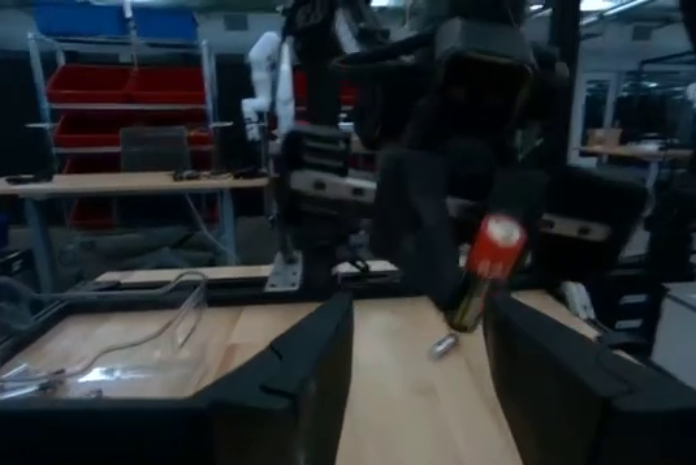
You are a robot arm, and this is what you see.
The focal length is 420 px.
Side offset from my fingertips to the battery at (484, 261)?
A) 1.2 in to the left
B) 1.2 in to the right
B
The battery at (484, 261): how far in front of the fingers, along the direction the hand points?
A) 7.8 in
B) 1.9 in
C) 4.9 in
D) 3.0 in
B
